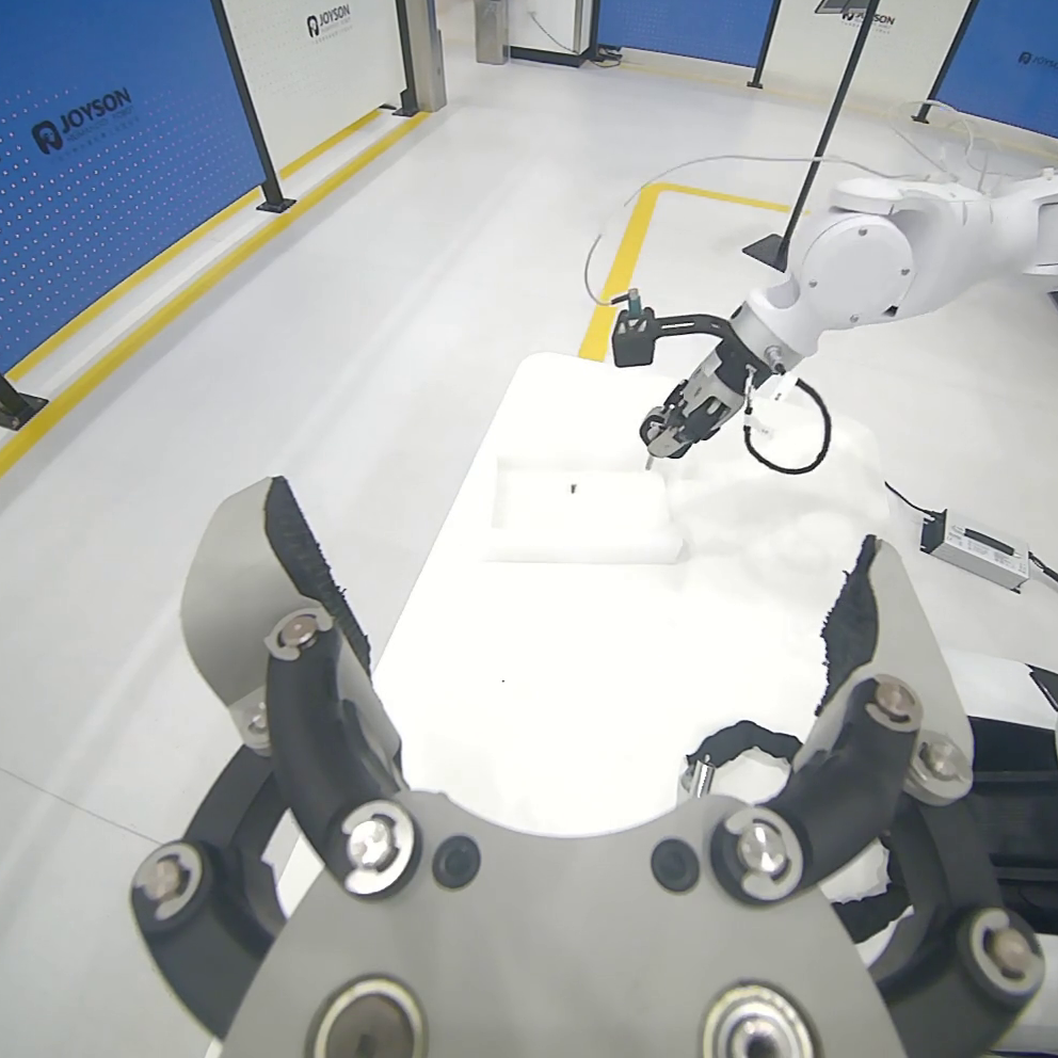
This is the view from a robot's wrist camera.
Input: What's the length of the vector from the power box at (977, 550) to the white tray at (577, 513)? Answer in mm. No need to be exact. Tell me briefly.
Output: About 1349 mm.
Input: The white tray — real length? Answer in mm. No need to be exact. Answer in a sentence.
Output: I'd say 246 mm.
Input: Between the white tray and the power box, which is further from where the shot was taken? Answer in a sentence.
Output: The power box is farther.
